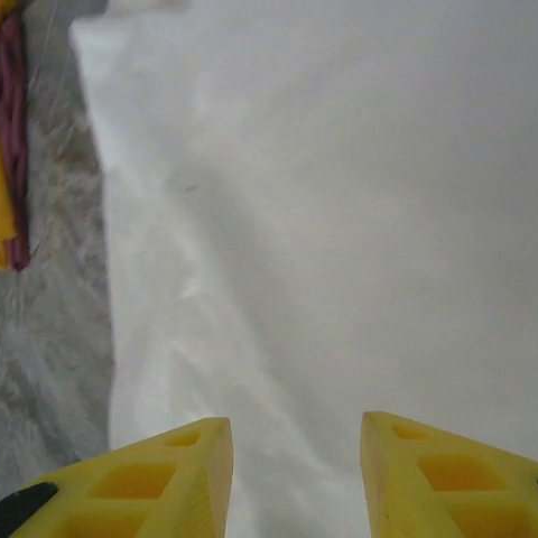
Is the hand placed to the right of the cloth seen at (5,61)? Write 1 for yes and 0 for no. 1
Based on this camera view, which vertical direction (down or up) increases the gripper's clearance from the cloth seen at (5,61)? down
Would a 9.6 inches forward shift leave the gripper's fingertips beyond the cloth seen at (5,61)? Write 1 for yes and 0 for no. 0
